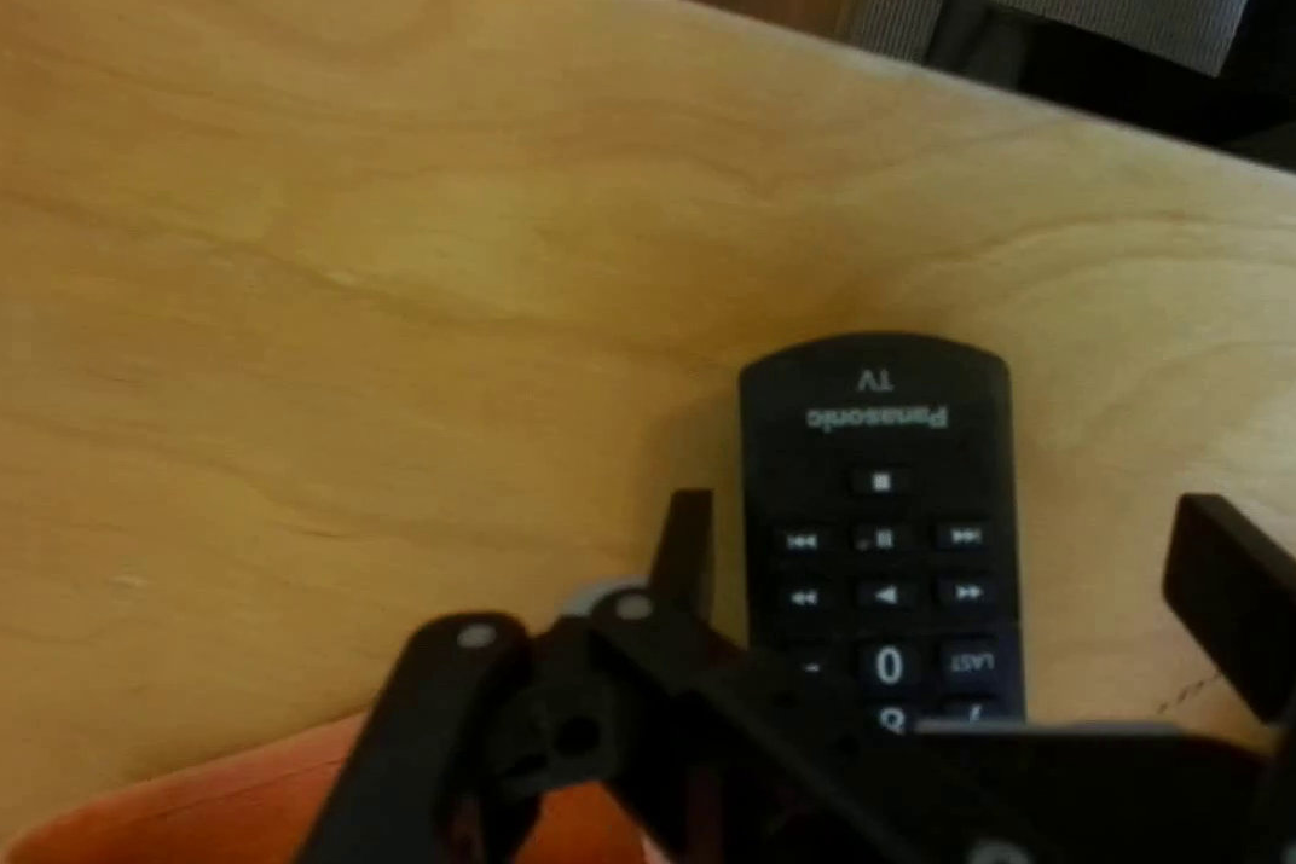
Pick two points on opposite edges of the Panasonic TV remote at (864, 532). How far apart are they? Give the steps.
Actual size ≈ 4.8 cm
Edge pixels: (744, 537), (1015, 526)
Apparent size = sqrt((1015 - 744)^2 + (537 - 526)^2) = 271 px
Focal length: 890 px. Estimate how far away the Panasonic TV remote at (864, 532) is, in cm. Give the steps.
Depth = focal length * actual size / apparent size = 890 * 4.8 / 271 = 15.8 cm
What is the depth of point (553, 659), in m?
0.113
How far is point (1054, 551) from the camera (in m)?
0.185
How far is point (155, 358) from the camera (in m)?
0.178
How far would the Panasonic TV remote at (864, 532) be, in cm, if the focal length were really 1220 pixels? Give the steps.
Depth = focal length * actual size / apparent size = 1220 * 4.8 / 271 = 21.6 cm
